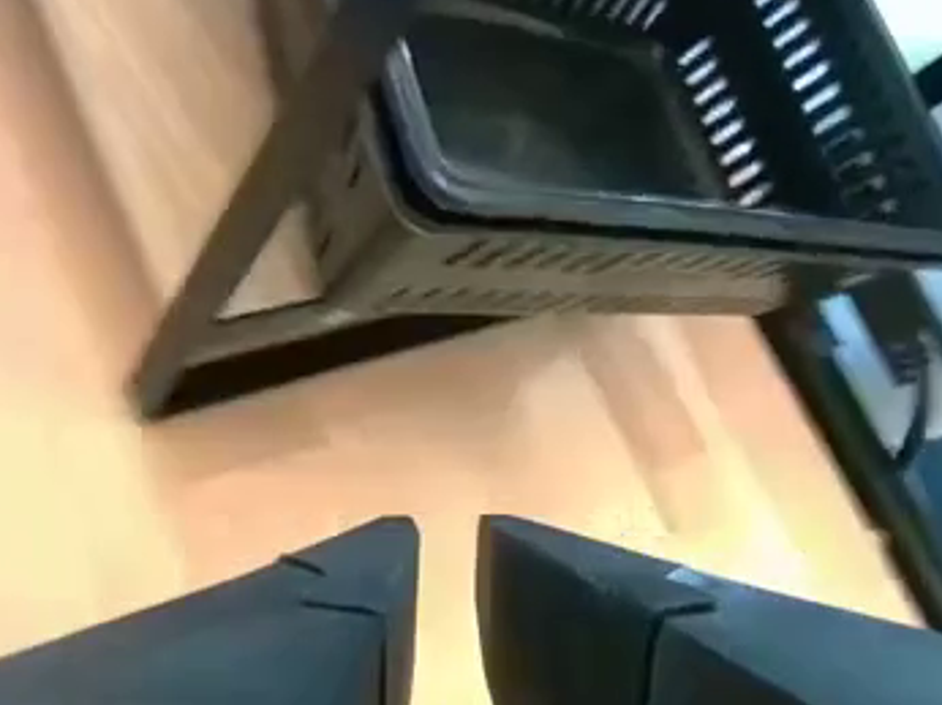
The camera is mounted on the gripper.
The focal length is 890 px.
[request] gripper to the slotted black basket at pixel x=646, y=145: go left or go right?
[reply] Confirmed: right.
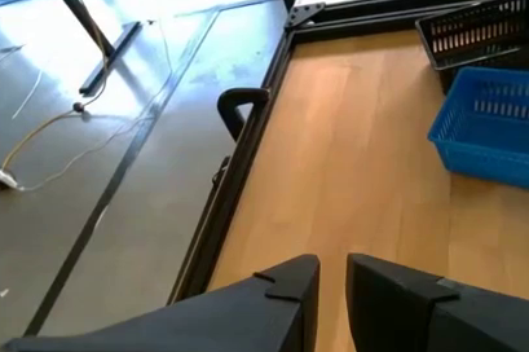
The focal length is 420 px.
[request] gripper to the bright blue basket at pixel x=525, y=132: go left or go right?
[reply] Confirmed: right.
